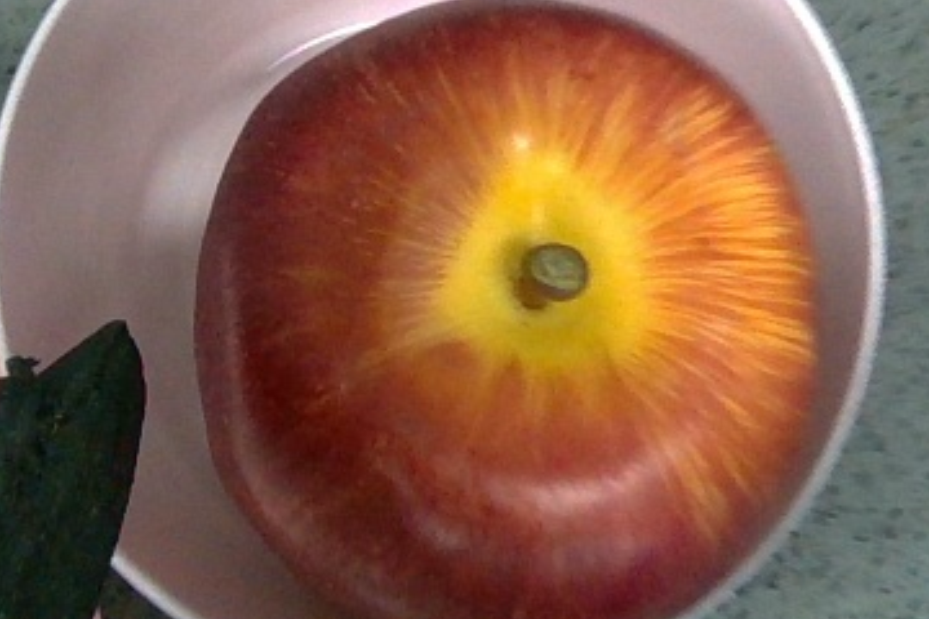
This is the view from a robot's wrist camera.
With the gripper not moving, is it right or left that the small pale pink bowl seen at (158, 58) must go in the image to align with it?
right
To reach the dark red apple, which way would the small pale pink bowl seen at (158, 58) need to slide across the image, right or left?
right
As the frame is displayed, does the dark red apple sit down or up from the small pale pink bowl seen at (158, 58)?
down
